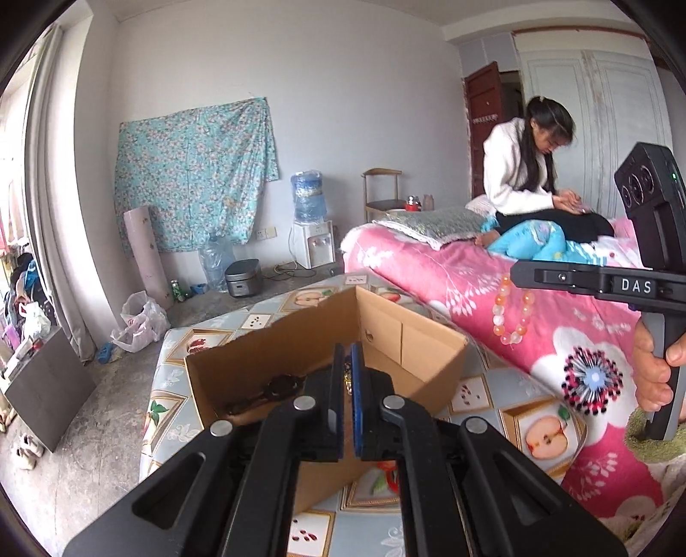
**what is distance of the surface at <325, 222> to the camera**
Around 203.1 centimetres

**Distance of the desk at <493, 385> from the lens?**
Around 34.0 centimetres

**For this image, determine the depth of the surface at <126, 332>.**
Around 116.3 centimetres

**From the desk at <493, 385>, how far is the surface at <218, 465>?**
Around 40.5 centimetres

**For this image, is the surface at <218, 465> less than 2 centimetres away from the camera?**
Nope

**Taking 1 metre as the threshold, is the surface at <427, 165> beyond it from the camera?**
Yep

